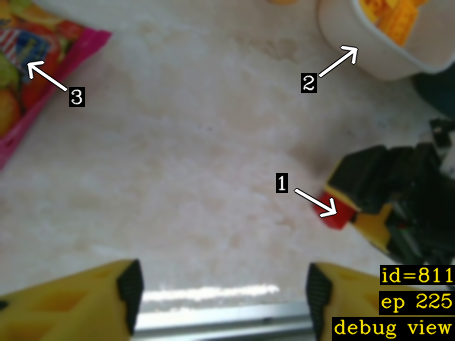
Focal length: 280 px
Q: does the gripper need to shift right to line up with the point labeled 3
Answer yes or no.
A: No
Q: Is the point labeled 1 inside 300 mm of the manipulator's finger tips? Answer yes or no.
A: Yes
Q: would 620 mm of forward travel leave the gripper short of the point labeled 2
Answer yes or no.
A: No
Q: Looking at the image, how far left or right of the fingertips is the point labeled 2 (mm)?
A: Right by 147 mm
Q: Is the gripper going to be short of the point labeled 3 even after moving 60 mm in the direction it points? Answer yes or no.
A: Yes
